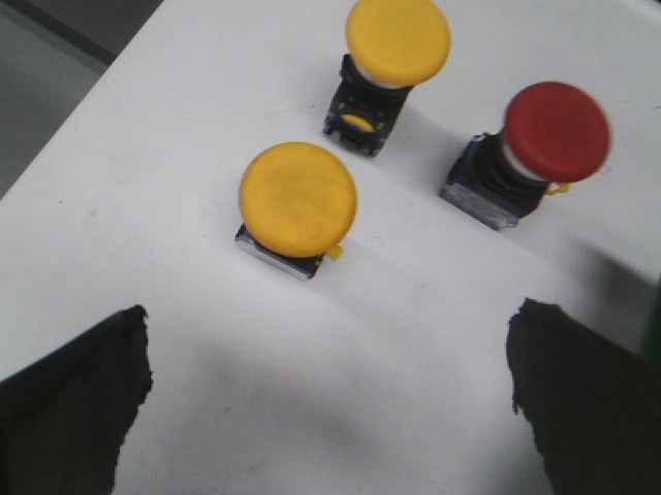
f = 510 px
[request] Compute the depth of point <257, 151> in camera coordinates. Answer in a sentence.
[reply] I'd say 240 millimeters.
[request] Compute the depth of point <603, 65> in camera coordinates. Answer in a sentence.
[reply] I'd say 278 millimeters.
[request] Compute the depth of point <597, 442> in camera coordinates. Answer in a sentence.
[reply] I'd say 75 millimeters.
[request] Compute the depth of point <362, 360> in camera coordinates. Answer in a sentence.
[reply] I'd say 223 millimeters.
[request] Compute the depth of point <529, 140> in camera coordinates. Answer in a sentence.
[reply] I'd say 176 millimeters.
[request] Compute the depth of point <334, 158> in camera coordinates. Answer in a sentence.
[reply] I'd say 167 millimeters.
[request] the depth at point <579, 76>? Tell me briefly.
[reply] Roughly 274 millimeters.
